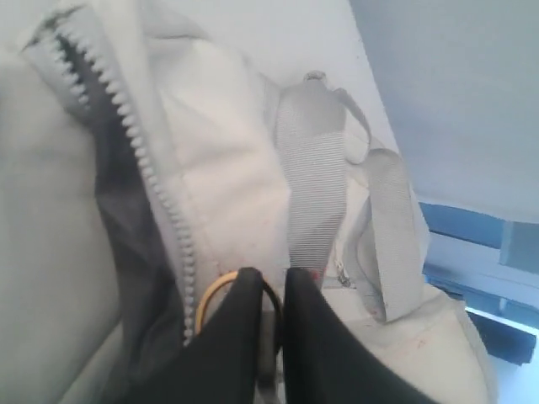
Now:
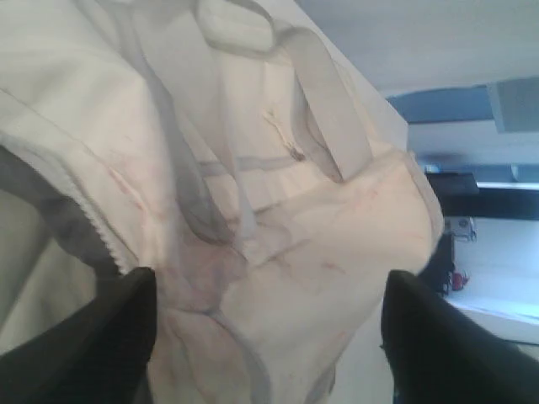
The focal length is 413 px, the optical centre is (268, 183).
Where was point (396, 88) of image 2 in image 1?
[432, 200]
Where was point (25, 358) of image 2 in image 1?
on the gripper
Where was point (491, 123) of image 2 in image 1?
[496, 252]
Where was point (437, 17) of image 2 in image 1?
[508, 149]
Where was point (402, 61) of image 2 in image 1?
[451, 177]
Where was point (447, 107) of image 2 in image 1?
[456, 223]
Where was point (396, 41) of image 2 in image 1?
[454, 158]
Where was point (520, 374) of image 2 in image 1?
on the gripper
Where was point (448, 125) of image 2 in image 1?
[452, 241]
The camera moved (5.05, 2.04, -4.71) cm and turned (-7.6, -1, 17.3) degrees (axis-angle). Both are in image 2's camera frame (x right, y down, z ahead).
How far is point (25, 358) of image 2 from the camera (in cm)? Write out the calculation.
In image 1: it moves with the camera, so can't triangulate
Depth by eye ≈ 7.0 cm
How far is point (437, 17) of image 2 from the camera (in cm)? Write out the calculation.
In image 1: (508, 149)
Lens distortion: small
With the camera's turn undone = (508, 149) rotated by (7.6, 1, -17.3) degrees = (495, 18)
Disparity in x = 495 − 437 = 58 px
Pixels from centre = 495 − 268 = 227 px
Depth = (focal length × move right − pixels from centre × move ahead) / disparity = (413 × 5.05 − 227 × (-4.71)) / 58 = (2085.65 − (-1069.17)) / 58 = 3154.82 / 58 = 54.4 cm
